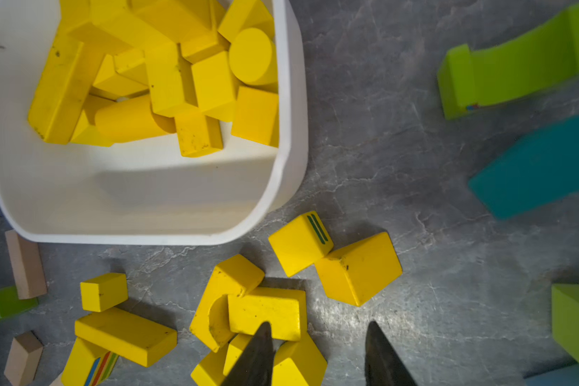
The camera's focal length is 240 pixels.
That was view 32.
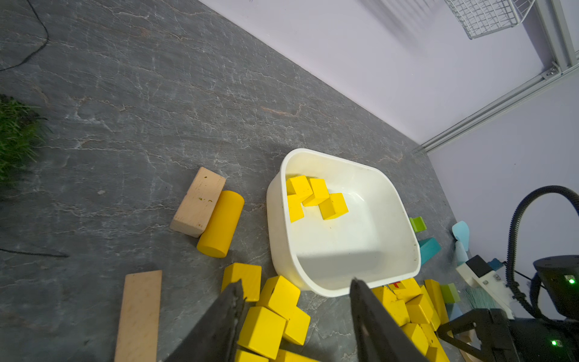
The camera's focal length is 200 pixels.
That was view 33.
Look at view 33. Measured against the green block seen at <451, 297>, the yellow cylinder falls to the left in the image.
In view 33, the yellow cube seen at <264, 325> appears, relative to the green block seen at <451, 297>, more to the left.
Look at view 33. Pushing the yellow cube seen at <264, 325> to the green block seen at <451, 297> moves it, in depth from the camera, farther
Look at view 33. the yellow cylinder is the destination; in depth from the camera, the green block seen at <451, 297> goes closer
